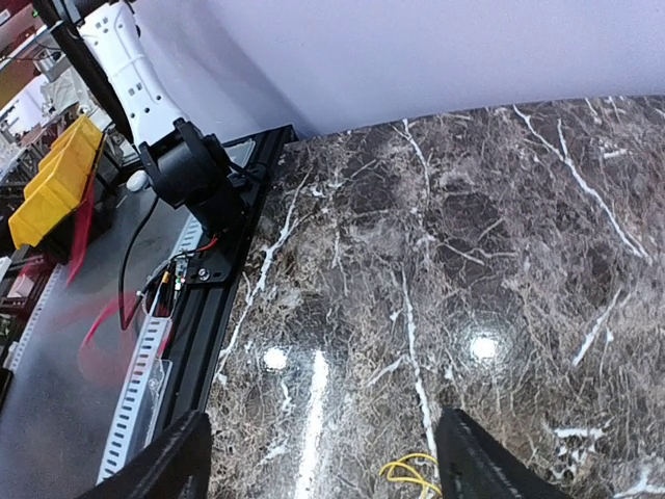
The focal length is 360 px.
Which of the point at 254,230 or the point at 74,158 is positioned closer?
the point at 254,230

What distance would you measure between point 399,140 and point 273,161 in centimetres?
19.0

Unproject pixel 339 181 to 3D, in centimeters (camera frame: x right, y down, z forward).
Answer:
(2.1, -8.6, 44.0)

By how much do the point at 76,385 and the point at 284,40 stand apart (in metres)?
0.565

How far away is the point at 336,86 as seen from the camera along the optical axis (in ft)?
1.684

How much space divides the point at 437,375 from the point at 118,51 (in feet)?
1.472

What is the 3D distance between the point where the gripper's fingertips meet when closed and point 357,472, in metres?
0.177

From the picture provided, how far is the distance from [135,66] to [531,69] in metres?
0.533

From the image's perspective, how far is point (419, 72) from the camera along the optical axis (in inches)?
18.56

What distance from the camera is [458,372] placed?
0.250 m

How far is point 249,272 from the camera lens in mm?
392

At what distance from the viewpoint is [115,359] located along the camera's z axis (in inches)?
14.91

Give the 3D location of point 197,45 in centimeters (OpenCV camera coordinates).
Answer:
(-19.6, -32.2, 47.3)

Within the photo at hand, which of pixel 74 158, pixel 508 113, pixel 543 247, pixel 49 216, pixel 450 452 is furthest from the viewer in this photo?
pixel 74 158

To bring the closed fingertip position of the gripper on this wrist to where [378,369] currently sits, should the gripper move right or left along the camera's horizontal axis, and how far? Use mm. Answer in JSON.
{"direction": "right", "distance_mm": 45}

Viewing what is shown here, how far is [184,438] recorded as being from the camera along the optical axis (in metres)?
0.078

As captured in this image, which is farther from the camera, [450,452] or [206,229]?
[206,229]

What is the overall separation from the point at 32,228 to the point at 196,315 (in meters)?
0.413

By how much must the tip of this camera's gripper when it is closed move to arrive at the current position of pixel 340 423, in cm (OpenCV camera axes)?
(1.3, 8.4, 16.4)

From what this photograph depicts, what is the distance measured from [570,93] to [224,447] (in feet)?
2.168

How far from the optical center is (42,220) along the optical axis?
1.631 ft

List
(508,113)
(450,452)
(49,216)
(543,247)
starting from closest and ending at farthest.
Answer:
1. (450,452)
2. (543,247)
3. (508,113)
4. (49,216)

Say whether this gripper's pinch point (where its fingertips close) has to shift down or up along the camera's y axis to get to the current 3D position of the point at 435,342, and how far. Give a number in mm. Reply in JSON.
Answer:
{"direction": "down", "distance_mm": 23}

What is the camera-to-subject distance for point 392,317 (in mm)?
301

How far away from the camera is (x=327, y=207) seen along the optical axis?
0.416 metres

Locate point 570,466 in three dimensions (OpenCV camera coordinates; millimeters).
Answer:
(172, 150, 174)
